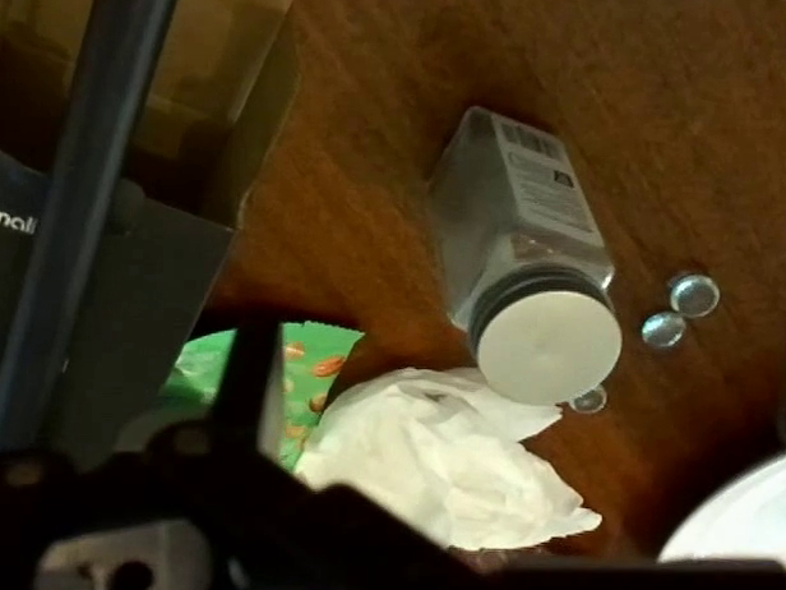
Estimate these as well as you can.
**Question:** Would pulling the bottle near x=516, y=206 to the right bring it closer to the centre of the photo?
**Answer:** No

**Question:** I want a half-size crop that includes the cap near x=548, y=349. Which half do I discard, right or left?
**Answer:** Left

